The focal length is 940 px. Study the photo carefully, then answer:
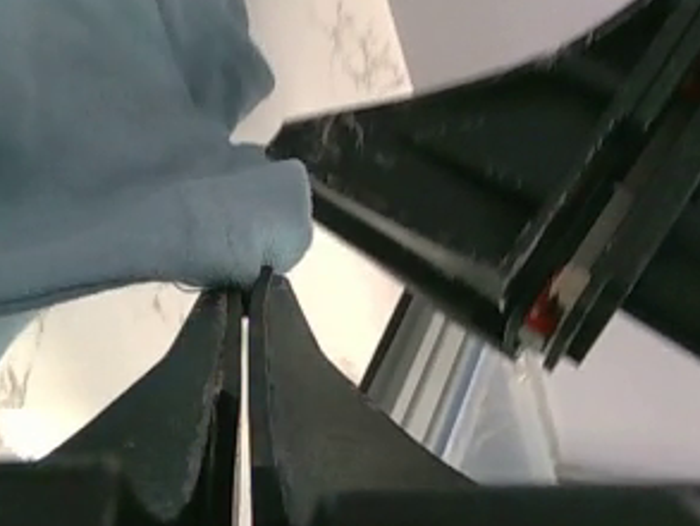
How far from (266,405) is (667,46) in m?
0.184

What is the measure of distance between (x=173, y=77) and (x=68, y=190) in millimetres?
64

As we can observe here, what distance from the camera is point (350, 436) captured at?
8.7cm

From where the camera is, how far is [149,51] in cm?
28.0

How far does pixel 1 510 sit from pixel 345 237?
268 millimetres

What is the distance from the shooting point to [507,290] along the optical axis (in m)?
0.247

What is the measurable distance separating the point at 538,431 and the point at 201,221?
59.7cm

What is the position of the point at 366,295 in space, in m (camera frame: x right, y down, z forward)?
(0.007, 0.015, 0.450)

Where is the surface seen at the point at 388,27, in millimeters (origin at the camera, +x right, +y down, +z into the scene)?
(18, -117, 460)

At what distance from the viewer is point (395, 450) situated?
0.084 metres

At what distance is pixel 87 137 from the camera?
253 mm

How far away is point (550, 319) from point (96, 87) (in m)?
0.139

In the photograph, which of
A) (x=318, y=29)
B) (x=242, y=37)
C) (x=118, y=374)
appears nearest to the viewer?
(x=118, y=374)

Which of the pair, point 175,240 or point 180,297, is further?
point 180,297

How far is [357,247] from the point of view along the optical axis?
300 millimetres

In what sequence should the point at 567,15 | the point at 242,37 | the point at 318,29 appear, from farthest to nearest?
the point at 567,15, the point at 318,29, the point at 242,37

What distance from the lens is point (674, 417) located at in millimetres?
694

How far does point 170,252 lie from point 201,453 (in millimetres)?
70

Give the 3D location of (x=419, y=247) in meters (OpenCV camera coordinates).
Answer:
(0.018, -0.004, 0.252)

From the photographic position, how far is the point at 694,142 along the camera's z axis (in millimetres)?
241

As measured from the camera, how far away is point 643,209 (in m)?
0.238

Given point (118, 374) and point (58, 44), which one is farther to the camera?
point (118, 374)

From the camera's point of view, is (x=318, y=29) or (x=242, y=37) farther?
(x=318, y=29)
